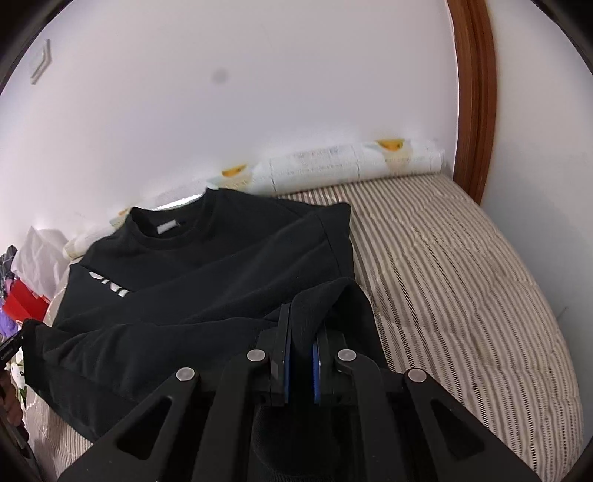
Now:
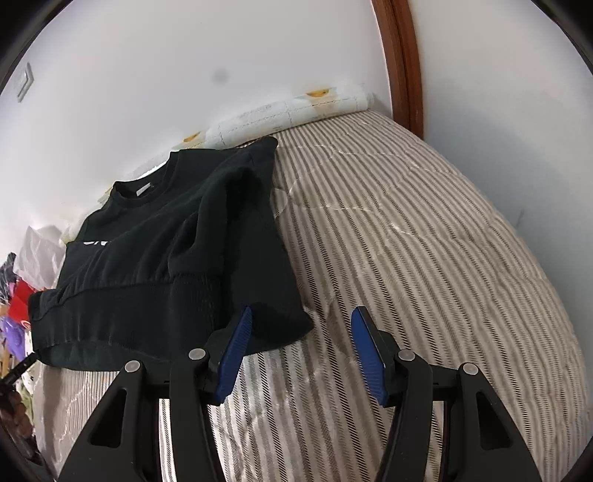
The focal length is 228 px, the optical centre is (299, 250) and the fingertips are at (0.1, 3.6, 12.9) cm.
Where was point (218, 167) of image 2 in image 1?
[279, 232]
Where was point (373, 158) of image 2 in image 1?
[459, 254]
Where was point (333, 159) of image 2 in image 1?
[418, 248]
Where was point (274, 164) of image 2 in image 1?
[351, 244]
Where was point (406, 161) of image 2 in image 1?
[491, 264]
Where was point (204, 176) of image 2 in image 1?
[256, 239]
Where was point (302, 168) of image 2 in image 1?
[383, 256]
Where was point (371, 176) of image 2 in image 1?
[461, 283]
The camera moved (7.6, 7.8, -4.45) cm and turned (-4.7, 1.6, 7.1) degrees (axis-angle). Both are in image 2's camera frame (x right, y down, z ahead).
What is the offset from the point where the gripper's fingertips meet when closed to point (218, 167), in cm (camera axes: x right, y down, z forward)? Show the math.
Match in image 1: (279, 232)
Lens distortion: too large to triangulate
Estimated depth ≈ 27.6 cm
Right of the camera ≈ -10.8 cm
Down from the camera ≈ -11.1 cm
From the fingertips = (right, down, depth) - fingertips = (-10.8, -11.1, 27.6) - (0.1, 3.6, 12.9) = (-10.9, -14.7, 14.7) cm
Would the fingertips close on that exact spot? no
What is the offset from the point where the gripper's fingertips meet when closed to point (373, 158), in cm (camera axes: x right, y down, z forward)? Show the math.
Match in image 1: (459, 254)
Lens distortion: too large to triangulate
Estimated depth ≈ 24.9 cm
Right of the camera ≈ 8.9 cm
Down from the camera ≈ -11.1 cm
From the fingertips = (right, down, depth) - fingertips = (8.9, -11.1, 24.9) - (0.1, 3.6, 12.9) = (8.8, -14.7, 12.0) cm
Would the fingertips close on that exact spot? no
